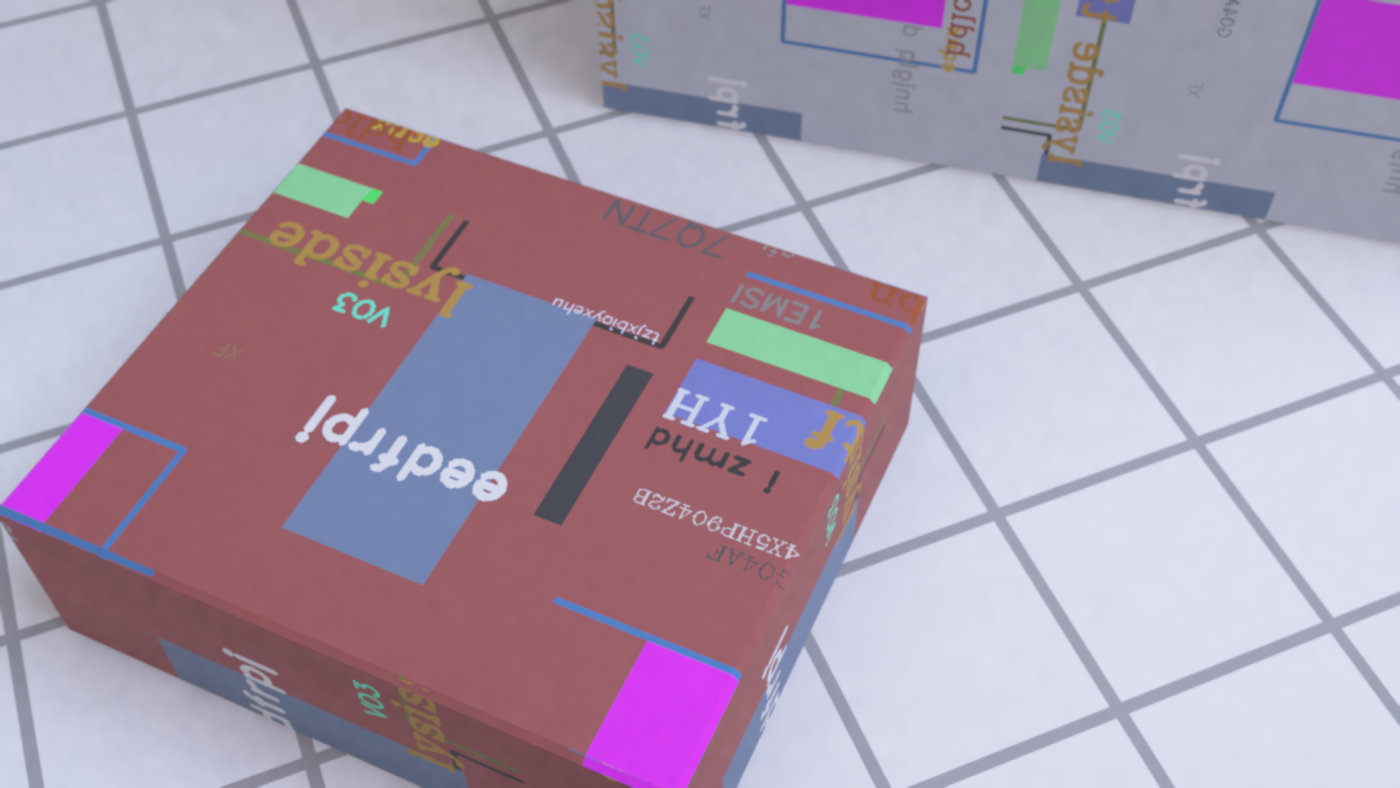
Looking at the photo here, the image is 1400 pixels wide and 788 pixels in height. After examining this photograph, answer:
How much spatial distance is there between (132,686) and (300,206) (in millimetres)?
63

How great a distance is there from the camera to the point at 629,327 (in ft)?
0.635

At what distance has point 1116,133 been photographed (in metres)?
0.235

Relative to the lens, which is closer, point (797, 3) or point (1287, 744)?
point (1287, 744)

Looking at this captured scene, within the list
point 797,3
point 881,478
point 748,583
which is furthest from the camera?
point 797,3

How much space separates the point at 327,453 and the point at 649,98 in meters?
0.095

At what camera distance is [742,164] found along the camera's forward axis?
0.821ft

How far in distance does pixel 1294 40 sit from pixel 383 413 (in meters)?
0.130

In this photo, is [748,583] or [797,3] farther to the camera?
[797,3]

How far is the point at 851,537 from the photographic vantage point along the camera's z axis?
0.204 m

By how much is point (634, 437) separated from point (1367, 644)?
94 millimetres

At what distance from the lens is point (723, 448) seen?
182 millimetres

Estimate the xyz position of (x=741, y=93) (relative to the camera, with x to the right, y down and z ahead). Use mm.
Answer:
(6, -46, 248)

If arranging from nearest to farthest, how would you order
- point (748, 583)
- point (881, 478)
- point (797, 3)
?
point (748, 583), point (881, 478), point (797, 3)

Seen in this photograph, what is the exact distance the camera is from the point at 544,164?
0.251 metres

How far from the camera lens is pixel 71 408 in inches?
8.73

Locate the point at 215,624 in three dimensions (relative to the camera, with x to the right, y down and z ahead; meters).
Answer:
(-0.053, 0.025, 0.175)

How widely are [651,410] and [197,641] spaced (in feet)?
0.189

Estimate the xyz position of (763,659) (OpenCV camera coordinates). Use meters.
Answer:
(0.007, 0.029, 0.174)

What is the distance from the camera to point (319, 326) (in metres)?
0.194

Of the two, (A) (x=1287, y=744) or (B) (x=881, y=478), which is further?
(B) (x=881, y=478)

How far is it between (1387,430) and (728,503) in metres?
0.098

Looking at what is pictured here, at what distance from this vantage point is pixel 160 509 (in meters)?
0.178
